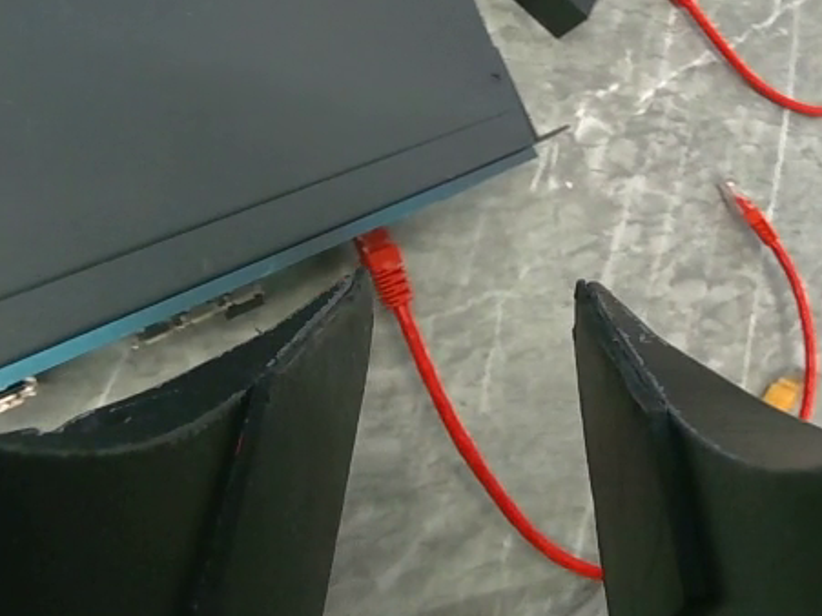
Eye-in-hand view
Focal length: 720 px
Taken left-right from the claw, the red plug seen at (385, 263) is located 3.7 centimetres left.
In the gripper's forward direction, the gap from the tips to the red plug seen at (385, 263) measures 6.9 centimetres.
